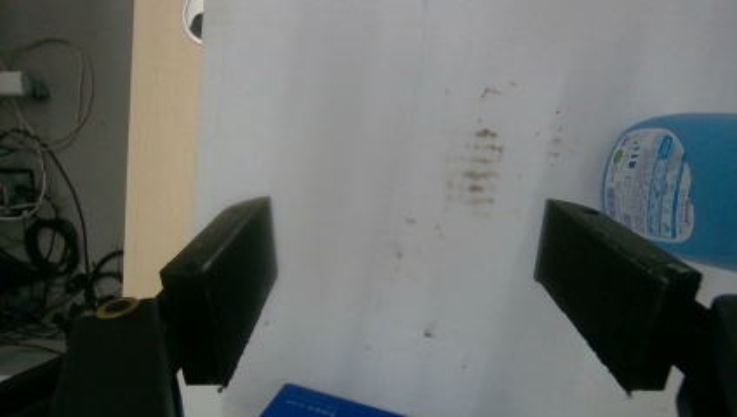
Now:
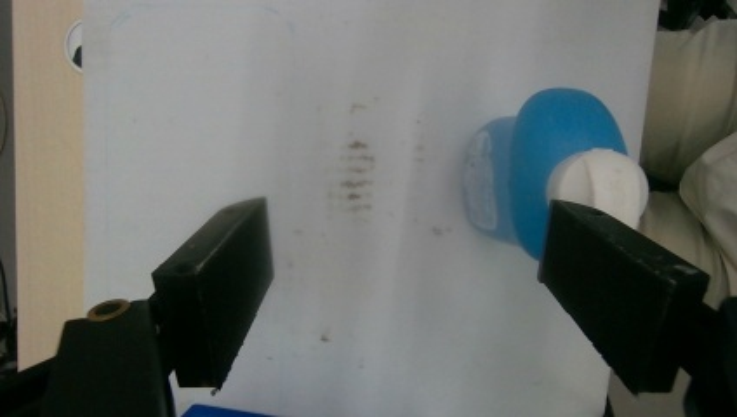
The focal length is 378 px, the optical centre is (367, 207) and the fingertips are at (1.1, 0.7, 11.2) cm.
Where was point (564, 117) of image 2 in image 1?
out of view
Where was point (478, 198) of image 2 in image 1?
[640, 204]
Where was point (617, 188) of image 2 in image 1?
out of view
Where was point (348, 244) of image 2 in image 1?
[464, 238]
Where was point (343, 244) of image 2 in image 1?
[458, 238]
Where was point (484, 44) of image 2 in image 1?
[647, 28]
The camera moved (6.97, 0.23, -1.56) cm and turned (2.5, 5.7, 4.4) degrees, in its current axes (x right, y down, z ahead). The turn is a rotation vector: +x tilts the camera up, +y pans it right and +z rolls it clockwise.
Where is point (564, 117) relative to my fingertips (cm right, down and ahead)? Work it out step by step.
Match in image 1: out of view, so can't triangulate
Depth by eye: about 16.4 cm
Right of the camera = (x - centre x) * depth / focal length = (564 - 367) * 16.4 / 378 = 8.5 cm
Down from the camera = (y - centre y) * depth / focal length = (117 - 207) * 16.4 / 378 = -3.9 cm
Offset = (right, down, depth) - fingertips = (8.5, -3.9, 16.4) - (1.1, 0.7, 11.2) = (7.4, -4.6, 5.2) cm
If I closed now, would that point be between the fingertips? no
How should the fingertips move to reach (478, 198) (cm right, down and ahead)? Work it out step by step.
Match in image 1: (640, 204)
Lens distortion: small
With the camera's turn undone = (640, 204) rotated by (-2.5, -5.7, -4.4) degrees = (586, 202)
Shift in x = 586 - 478 = 108 px
Pixels from centre = 586 - 367 = 219 px
Depth = (focal length * move right - pixels from centre * move ahead) / shift = (378 * 6.97 - 219 * (-1.56)) / 108 = (2634.66 - (-341.64)) / 108 = 2976.3 / 108 = 27.6 cm
Right of the camera = (x - centre x) * depth / focal length = (478 - 367) * 27.6 / 378 = 8.1 cm
Down from the camera = (y - centre y) * depth / focal length = (198 - 207) * 27.6 / 378 = -0.7 cm
Offset = (right, down, depth) - fingertips = (8.1, -0.7, 27.6) - (1.1, 0.7, 11.2) = (7.0, -1.4, 16.4) cm
If I closed now, would that point be between the fingertips? no
